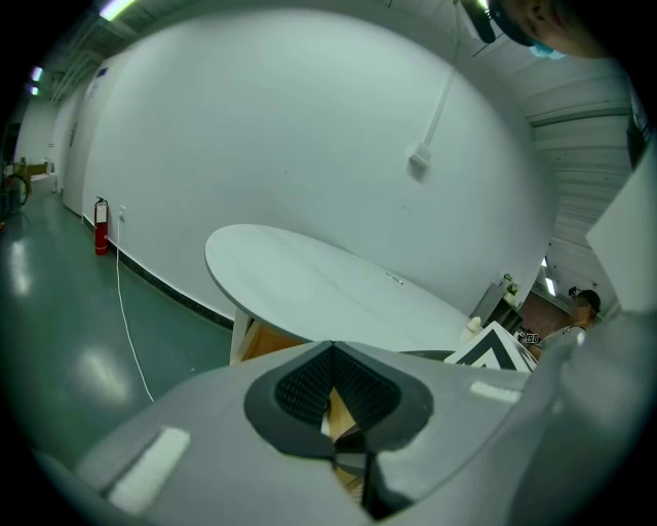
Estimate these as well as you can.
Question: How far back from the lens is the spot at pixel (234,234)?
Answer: Roughly 31.5 cm.

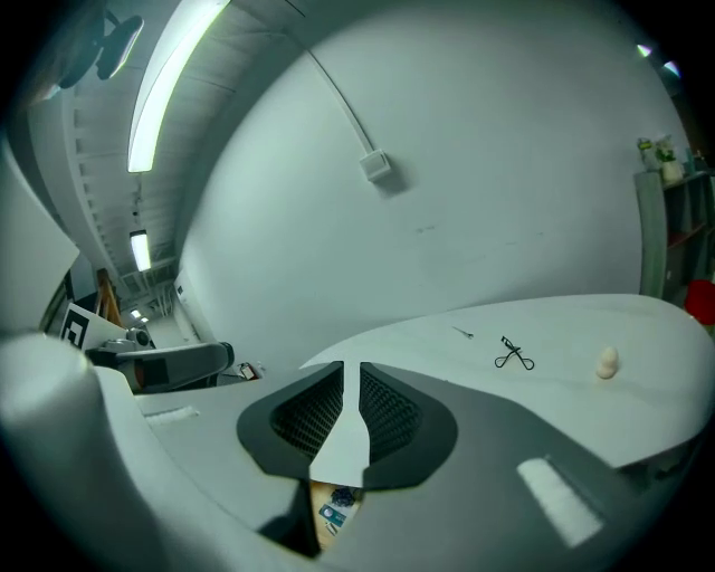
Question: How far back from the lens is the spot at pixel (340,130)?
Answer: Roughly 51.0 cm.

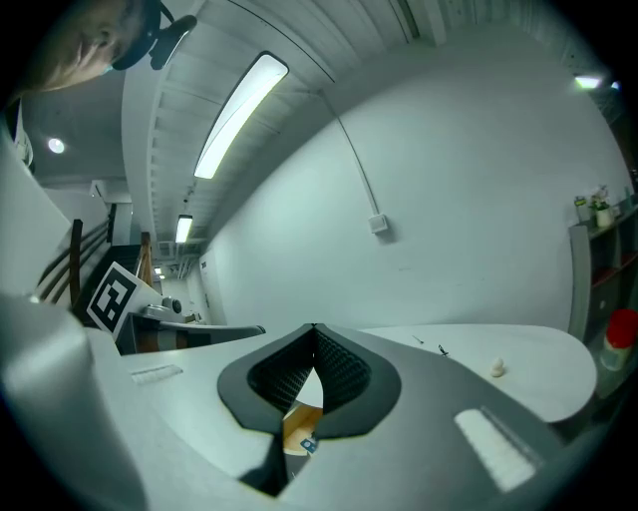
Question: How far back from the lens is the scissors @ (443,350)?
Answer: Roughly 40.6 cm.

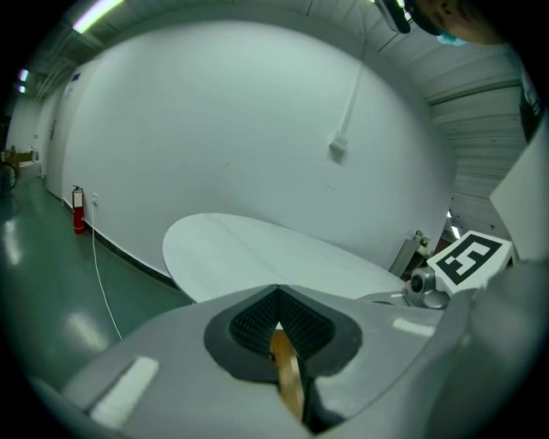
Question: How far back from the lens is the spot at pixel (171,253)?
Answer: Roughly 19.7 cm.

